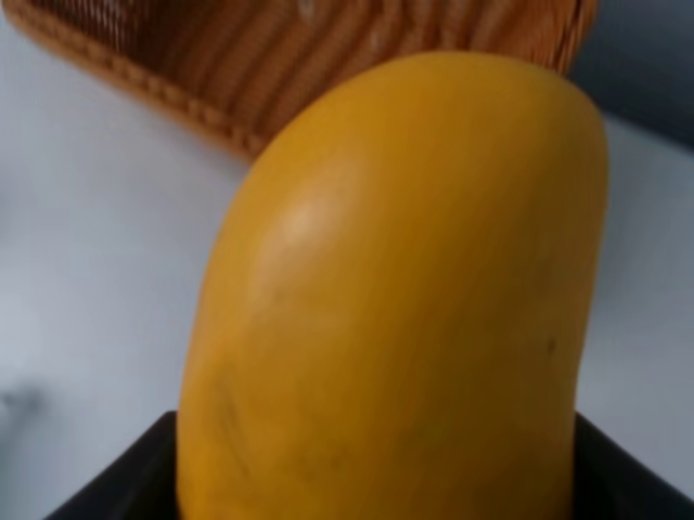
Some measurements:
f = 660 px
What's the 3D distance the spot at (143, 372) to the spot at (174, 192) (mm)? 114 millimetres
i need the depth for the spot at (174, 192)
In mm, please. 423 millimetres
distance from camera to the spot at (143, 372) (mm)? 396 millimetres
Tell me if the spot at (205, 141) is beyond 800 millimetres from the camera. nope
